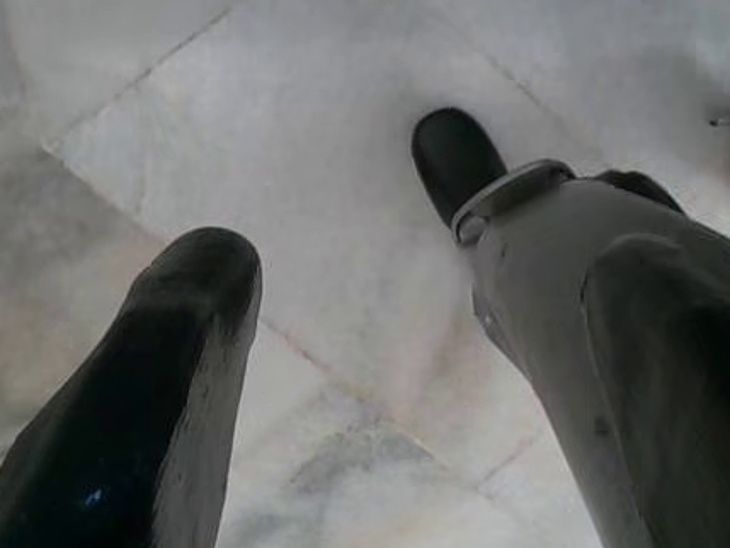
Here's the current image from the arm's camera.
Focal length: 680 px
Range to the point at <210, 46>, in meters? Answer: about 0.568 meters
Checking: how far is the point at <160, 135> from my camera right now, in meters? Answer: about 0.589 meters
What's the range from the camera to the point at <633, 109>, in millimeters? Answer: about 582 millimeters
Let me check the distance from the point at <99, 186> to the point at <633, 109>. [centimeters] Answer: about 47.6 centimeters
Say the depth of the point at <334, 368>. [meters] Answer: about 0.647 meters
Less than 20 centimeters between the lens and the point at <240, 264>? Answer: yes
